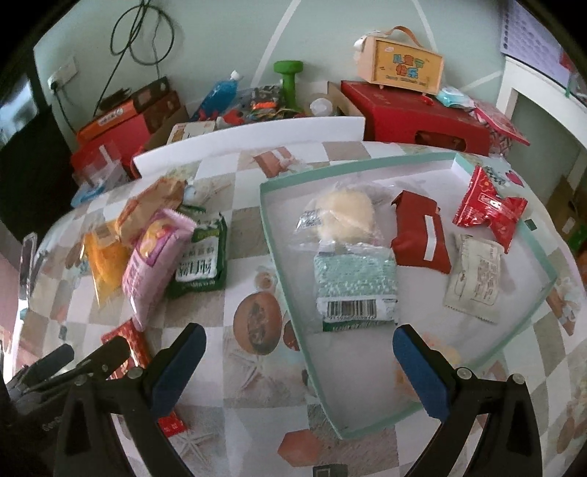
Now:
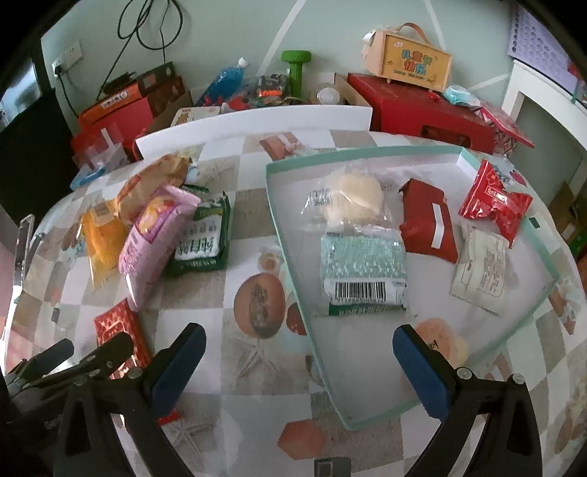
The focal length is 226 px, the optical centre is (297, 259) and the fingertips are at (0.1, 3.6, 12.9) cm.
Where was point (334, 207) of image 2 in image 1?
[325, 227]
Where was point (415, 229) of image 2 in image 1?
[407, 243]
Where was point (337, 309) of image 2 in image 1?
[330, 326]
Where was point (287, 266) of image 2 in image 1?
[282, 286]
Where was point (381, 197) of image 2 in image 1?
[371, 214]
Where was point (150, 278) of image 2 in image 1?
[153, 299]
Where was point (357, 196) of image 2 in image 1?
[347, 215]
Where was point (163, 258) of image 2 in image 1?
[164, 280]
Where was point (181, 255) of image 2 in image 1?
[181, 276]
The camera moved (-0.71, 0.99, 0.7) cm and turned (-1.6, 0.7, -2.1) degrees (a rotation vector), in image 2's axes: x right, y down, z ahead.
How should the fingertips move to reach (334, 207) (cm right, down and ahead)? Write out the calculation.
Match in image 1: (325, 227)
Lens distortion: small
Corrected for the turn = (325, 227) rotated by (1.6, -0.7, 2.1) degrees = (324, 222)
Disparity in y = 222 - 207 = 15 px
Pixels from centre = 222 - 259 = -37 px
Depth = (focal length * move down - pixels from centre * move ahead) / disparity = (226 * 0.99 - (-37) * 0.7) / 15 = (223.74 - (-25.9)) / 15 = 249.64 / 15 = 16.6 cm
Right of the camera = (x - centre x) * depth / focal length = (334 - 297) * 16.6 / 226 = 2.7 cm
Down from the camera = (y - centre y) * depth / focal length = (207 - 259) * 16.6 / 226 = -3.8 cm
From the fingertips = (right, down, depth) - fingertips = (2.7, -3.8, 16.6) - (0.1, 3.6, 12.9) = (2.6, -7.4, 3.7) cm
Between the fingers? no
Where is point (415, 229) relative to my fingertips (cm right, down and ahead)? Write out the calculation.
Match in image 1: (407, 243)
Lens distortion: too large to triangulate
Estimated depth ≈ 17.0 cm
Right of the camera ≈ 9.9 cm
Down from the camera ≈ -2.5 cm
From the fingertips = (right, down, depth) - fingertips = (9.9, -2.5, 17.0) - (0.1, 3.6, 12.9) = (9.8, -6.1, 4.1) cm
Between the fingers? no
